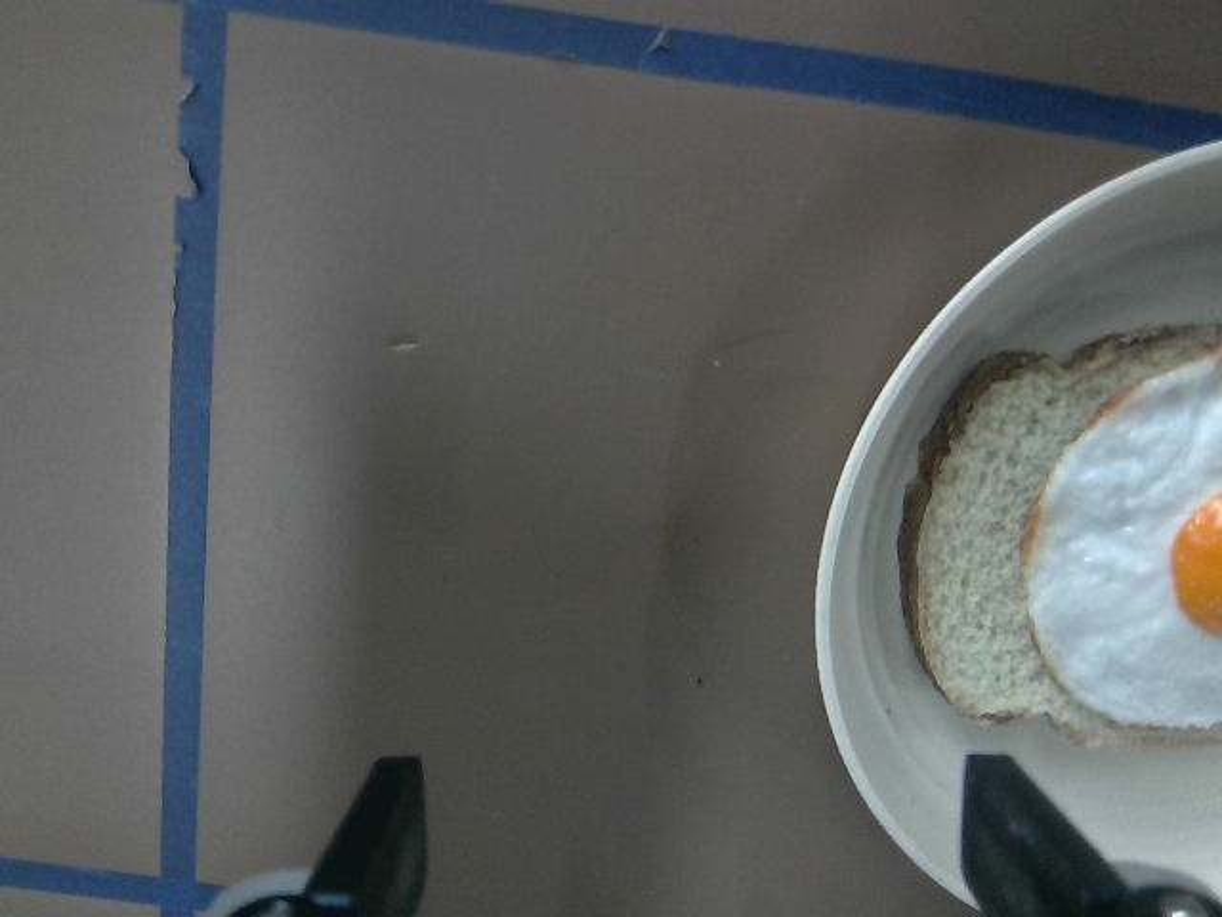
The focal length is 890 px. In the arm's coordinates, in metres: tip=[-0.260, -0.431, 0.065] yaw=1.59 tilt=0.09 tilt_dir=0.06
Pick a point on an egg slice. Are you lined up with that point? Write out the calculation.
Egg slice: pixel (1121, 549)
Going straight down, the gripper lands at: (664, 626)
Gap right in the image ≈ 0.102 m
Gap up in the image ≈ 0.027 m
Image right, in the arm's axes = (cos(yaw), sin(yaw)) = (cos(1.59), sin(1.59)) = (-0.019, 1.000)
Image up, in the arm's axes = (-sin(yaw), cos(yaw)) = (-1.000, -0.019)
Move = gap right × image right + gap up × image up = 0.102 × (-0.019, 1.000) + 0.027 × (-1.000, -0.019) = (-0.029, 0.101) m
Target = tip + move = (-0.260, -0.431) + (-0.029, 0.101) = (-0.289, -0.330) m
Length of the move = √((-0.029)² + 0.101²) = 0.105 m
Lined up (within 0.02 m)? 0.105 ≥ 0.02, so no
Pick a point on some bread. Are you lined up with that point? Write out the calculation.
Bread: pixel (1020, 405)
Going straight down, the gripper lands at: (664, 626)
Gap right in the image ≈ 0.079 m
Gap up in the image ≈ 0.058 m
Image right, in the arm's axes = (cos(yaw), sin(yaw)) = (cos(1.59), sin(1.59)) = (-0.019, 1.000)
Image up, in the arm's axes = (-sin(yaw), cos(yaw)) = (-1.000, -0.019)
Move = gap right × image right + gap up × image up = 0.079 × (-0.019, 1.000) + 0.058 × (-1.000, -0.019) = (-0.060, 0.078) m
Target = tip + move = (-0.260, -0.431) + (-0.060, 0.078) = (-0.320, -0.353) m
Length of the move = √((-0.060)² + 0.078²) = 0.098 m
Lined up (within 0.02 m)? 0.098 ≥ 0.02, so no
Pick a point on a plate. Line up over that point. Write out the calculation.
Plate: pixel (1127, 258)
Going straight down, the gripper lands at: (664, 626)
Gap right in the image ≈ 0.107 m
Gap up in the image ≈ 0.091 m
Image right, in the arm's axes = (cos(yaw), sin(yaw)) = (cos(1.59), sin(1.59)) = (-0.019, 1.000)
Image up, in the arm's axes = (-sin(yaw), cos(yaw)) = (-1.000, -0.019)
Move = gap right × image right + gap up × image up = 0.107 × (-0.019, 1.000) + 0.091 × (-1.000, -0.019) = (-0.093, 0.105) m
Target = tip + move = (-0.260, -0.431) + (-0.093, 0.105) = (-0.353, -0.326) m
Length of the move = √((-0.093)² + 0.105²) = 0.140 m
Lined up already (within 0.02 m)? 0.140 ≥ 0.02, so no
